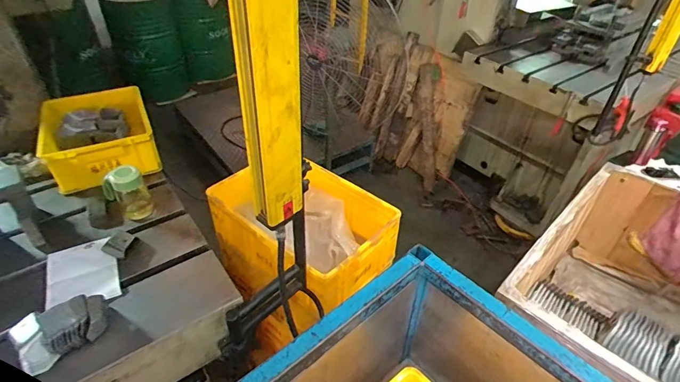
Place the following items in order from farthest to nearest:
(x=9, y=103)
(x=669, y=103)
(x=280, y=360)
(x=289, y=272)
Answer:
(x=669, y=103) > (x=9, y=103) > (x=289, y=272) > (x=280, y=360)

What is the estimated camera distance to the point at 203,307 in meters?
0.795

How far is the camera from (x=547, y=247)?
5.078 ft

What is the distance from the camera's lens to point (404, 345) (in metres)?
1.038

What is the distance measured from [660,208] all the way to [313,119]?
181.5cm

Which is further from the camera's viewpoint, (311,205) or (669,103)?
(669,103)

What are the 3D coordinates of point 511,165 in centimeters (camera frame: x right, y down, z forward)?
(115.8, -17.1, 267.4)

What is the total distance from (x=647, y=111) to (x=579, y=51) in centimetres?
49.8

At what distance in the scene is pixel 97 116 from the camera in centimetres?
121.9

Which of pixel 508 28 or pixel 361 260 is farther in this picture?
pixel 508 28

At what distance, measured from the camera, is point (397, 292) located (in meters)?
0.801

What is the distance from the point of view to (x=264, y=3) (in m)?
0.435

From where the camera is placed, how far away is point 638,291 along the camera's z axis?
2.128 m

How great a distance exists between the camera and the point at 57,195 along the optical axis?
3.533 ft

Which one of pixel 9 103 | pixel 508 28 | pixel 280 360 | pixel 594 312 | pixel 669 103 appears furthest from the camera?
pixel 508 28

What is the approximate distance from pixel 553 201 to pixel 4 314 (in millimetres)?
2527

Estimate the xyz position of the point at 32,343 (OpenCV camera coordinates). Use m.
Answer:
(-0.529, 0.262, 0.680)

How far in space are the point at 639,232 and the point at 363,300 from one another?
6.412 ft

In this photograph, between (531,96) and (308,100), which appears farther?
(531,96)

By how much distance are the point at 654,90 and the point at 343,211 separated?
75.76 inches

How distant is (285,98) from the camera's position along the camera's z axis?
0.532 metres

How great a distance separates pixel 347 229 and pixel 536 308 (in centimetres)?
69.1

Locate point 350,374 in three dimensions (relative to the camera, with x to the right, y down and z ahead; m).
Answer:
(0.022, 0.392, 0.845)
